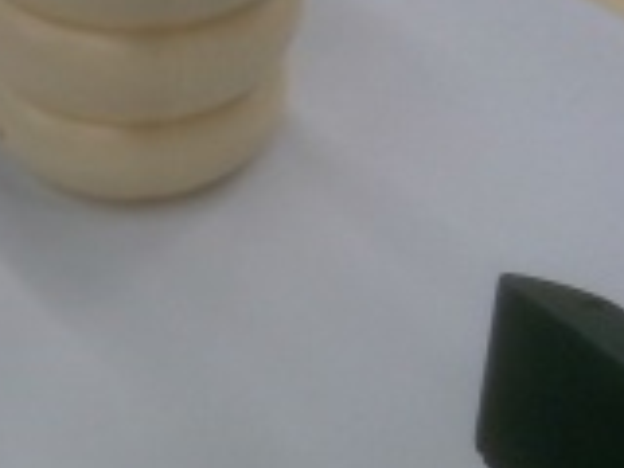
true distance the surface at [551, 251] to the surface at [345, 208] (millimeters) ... 64
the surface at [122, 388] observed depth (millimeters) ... 223
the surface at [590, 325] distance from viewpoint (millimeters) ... 91
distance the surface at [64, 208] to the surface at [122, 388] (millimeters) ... 67
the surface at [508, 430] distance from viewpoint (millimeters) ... 100
